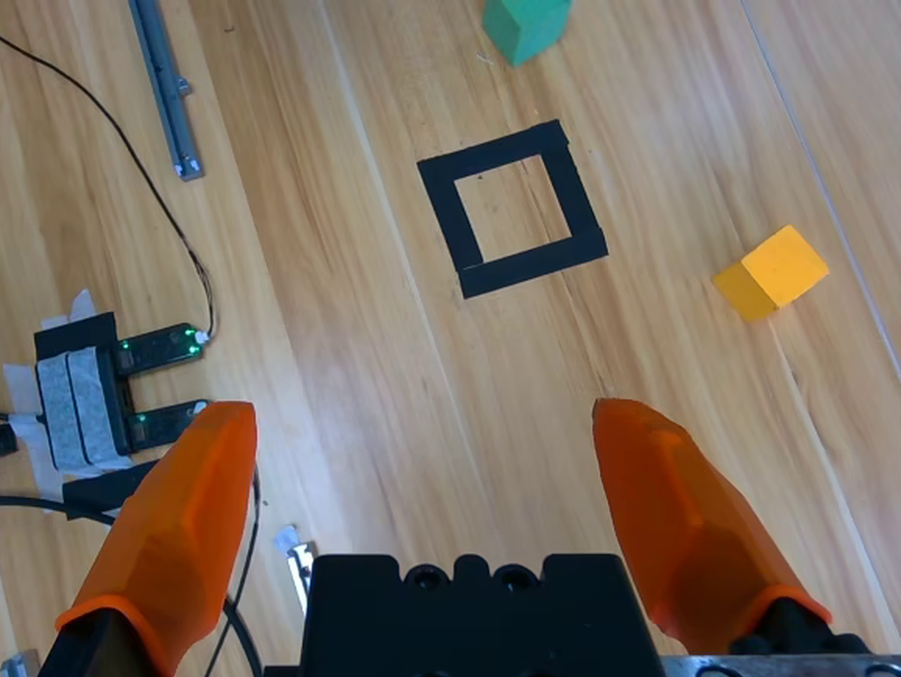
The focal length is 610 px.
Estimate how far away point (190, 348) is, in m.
0.40
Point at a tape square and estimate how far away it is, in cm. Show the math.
Location: (445, 226)
Edges: (443, 232), (582, 185)
Apparent span = sqrt((582 - 443)^2 + (232 - 185)^2) = 147 px
Actual span ≈ 10.1 cm
Distance = focal length * actual span / apparent span = 610 * 10.1 / 147 = 41.9 cm
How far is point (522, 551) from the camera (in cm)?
39.0
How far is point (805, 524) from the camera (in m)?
0.39
